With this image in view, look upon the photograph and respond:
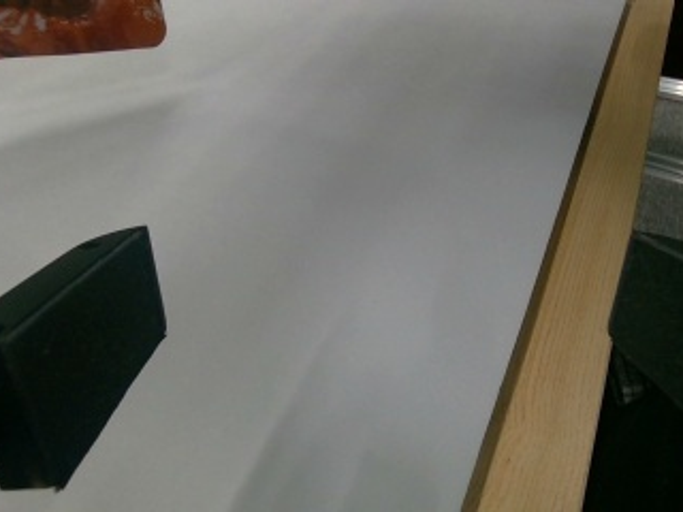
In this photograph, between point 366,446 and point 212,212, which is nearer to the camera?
point 366,446

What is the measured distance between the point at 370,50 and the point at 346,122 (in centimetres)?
7.4

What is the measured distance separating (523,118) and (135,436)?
0.219m

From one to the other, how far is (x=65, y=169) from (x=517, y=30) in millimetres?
270

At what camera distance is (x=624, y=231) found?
20.2 cm

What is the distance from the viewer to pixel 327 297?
16.9 cm

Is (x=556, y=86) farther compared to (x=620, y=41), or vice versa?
(x=620, y=41)

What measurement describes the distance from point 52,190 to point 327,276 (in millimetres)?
134

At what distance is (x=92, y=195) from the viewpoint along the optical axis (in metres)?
0.207

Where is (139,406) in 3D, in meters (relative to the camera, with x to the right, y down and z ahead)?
(-0.063, 0.047, 0.146)

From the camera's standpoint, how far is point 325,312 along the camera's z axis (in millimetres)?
165

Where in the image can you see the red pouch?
(30, 26)

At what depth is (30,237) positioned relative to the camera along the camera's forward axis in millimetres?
192

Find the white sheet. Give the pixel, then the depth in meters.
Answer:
[329,265], 0.179 meters

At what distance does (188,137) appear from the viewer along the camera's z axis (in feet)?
0.761

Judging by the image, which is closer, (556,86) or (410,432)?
(410,432)

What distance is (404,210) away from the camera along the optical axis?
0.196m

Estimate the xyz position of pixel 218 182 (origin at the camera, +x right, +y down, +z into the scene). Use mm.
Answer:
(-55, -33, 210)

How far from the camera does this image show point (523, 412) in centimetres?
15.1
